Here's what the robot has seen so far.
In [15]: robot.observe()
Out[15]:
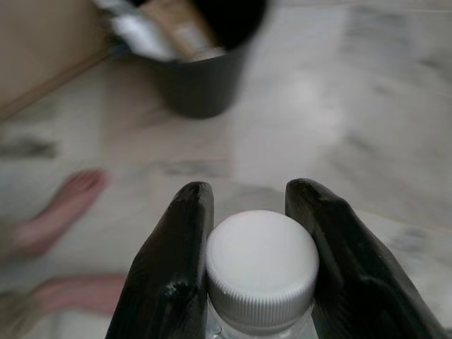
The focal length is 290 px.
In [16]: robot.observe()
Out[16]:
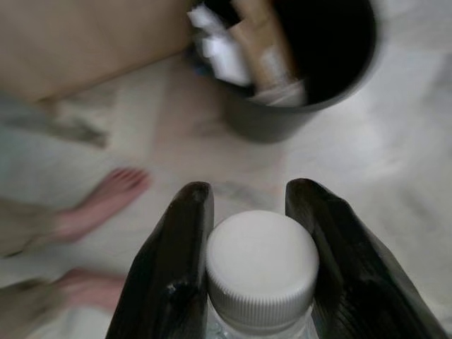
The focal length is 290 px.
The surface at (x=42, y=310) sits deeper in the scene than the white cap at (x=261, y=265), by 43 cm.
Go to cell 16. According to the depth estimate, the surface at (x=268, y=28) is 54 cm from the camera.
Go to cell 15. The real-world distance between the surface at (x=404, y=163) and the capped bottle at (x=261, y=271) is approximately 84 cm.
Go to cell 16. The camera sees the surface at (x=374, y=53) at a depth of 43 cm.
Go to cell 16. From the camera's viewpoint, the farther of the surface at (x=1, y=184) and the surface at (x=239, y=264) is the surface at (x=1, y=184).
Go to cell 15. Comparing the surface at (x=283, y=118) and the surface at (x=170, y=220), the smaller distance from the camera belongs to the surface at (x=170, y=220).
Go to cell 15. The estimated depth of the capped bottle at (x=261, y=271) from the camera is 6 cm.
